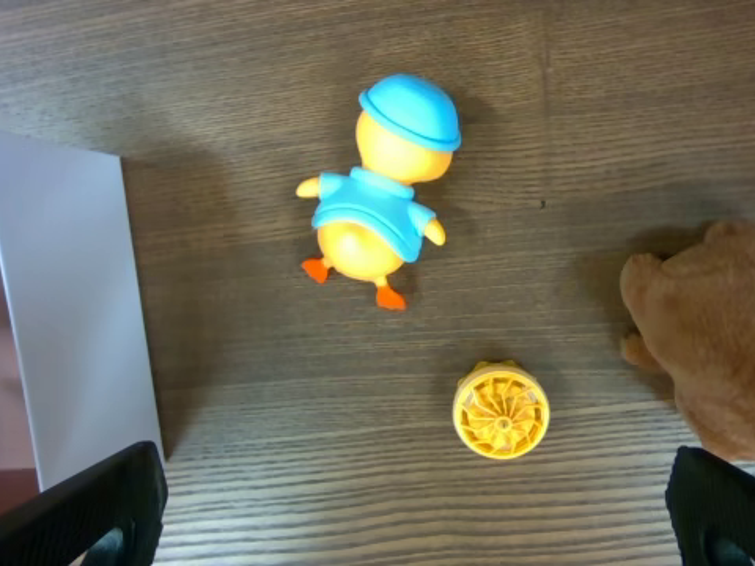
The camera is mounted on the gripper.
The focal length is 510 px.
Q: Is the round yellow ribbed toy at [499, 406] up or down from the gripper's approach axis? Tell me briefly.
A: Go down.
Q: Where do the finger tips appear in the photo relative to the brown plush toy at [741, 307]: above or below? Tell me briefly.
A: In the photo, the finger tips are below the brown plush toy at [741, 307].
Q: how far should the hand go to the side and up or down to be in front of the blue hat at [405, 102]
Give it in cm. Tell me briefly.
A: Shift 0.8 cm left and 4.8 cm up.
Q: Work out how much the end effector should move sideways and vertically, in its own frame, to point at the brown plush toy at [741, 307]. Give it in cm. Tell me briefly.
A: You'd move 13.0 cm right and 2.4 cm down.
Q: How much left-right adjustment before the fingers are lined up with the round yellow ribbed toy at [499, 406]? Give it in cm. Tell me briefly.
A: Around 4.1 cm right.
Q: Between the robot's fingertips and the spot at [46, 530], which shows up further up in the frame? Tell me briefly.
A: The robot's fingertips are further up in the frame.
